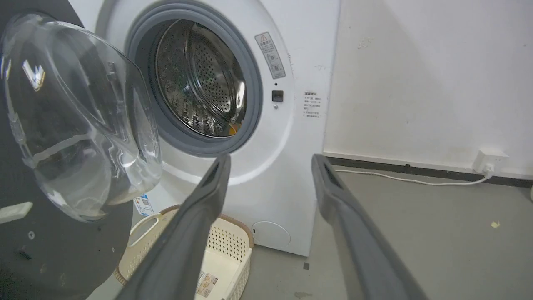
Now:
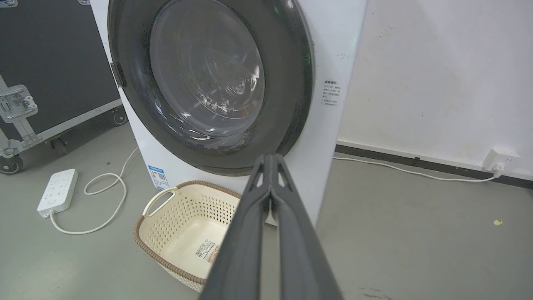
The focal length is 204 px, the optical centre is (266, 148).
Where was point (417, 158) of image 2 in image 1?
[407, 165]
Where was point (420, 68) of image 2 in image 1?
[400, 77]
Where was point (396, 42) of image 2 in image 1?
[375, 53]
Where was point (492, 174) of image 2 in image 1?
[483, 175]
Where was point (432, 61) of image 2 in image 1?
[411, 69]
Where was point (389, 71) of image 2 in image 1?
[371, 81]
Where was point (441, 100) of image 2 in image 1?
[424, 106]
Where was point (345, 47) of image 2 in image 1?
[322, 57]
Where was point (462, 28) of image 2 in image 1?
[437, 36]
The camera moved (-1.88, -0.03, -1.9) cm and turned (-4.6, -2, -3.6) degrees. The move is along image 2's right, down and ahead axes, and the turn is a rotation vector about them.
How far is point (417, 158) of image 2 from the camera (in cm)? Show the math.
Match in image 1: (407, 165)
Lens distortion: small
With the camera's turn undone = (407, 165) rotated by (4.6, 2, 3.6) degrees = (416, 158)
Disparity in x = 416 - 417 = -1 px, too small to triangulate
Estimated depth: about 91.2 cm
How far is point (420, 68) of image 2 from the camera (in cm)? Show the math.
Match in image 1: (400, 77)
Lens distortion: small
With the camera's turn undone = (400, 77) rotated by (4.6, 2, 3.6) degrees = (420, 65)
Disparity in y = 65 - 68 = -3 px, too small to triangulate
Estimated depth: about 75.0 cm
